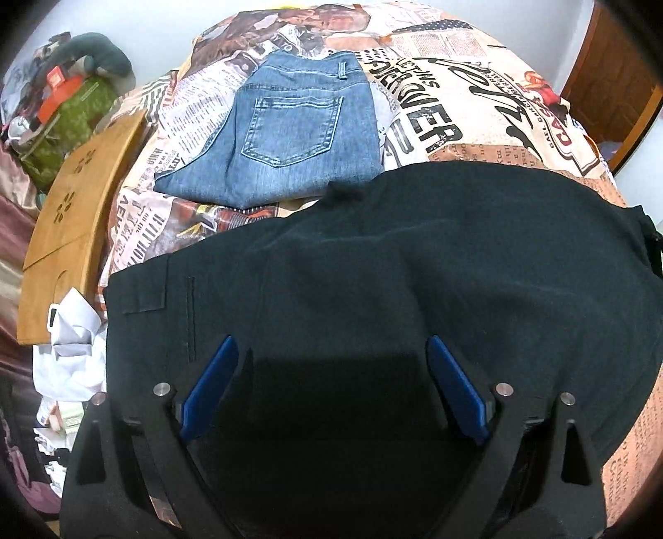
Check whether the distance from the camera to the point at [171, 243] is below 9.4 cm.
no
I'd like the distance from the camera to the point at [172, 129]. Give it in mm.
Somewhere near 276 mm.
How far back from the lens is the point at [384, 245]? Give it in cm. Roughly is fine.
It's about 13 cm away.
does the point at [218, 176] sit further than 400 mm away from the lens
no
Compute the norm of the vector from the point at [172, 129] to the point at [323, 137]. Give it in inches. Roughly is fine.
Around 9 in, point to point.
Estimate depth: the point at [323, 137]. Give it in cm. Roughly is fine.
Maybe 25 cm.
